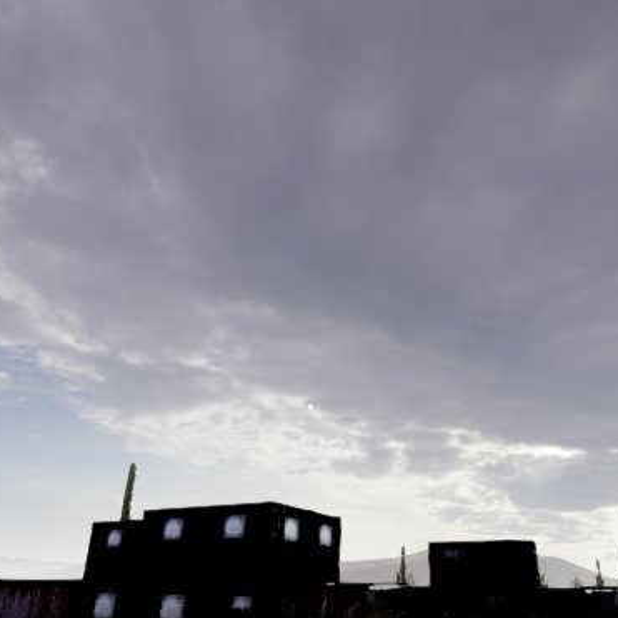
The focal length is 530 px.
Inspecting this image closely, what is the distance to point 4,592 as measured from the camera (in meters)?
18.8

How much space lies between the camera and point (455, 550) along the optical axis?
95.2ft

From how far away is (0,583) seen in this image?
1920cm

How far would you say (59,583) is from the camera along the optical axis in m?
17.6

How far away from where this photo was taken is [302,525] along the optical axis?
61.3ft

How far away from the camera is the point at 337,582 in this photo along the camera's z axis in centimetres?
1974

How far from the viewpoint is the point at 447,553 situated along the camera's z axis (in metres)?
29.1

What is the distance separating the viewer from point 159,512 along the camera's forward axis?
789 inches
